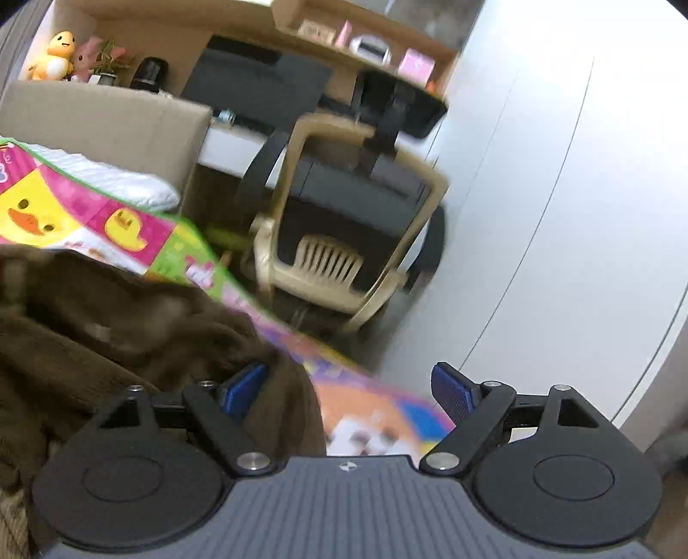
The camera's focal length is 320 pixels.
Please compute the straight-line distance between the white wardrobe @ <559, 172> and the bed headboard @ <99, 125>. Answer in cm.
159.2 centimeters.
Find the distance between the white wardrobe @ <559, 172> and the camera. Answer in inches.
21.0 inches.
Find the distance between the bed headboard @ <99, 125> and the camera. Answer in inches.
35.4 inches.
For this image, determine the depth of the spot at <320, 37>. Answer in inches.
52.1 inches.
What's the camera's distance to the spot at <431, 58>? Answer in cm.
141.3 centimeters.
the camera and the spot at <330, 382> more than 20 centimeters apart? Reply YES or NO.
YES.
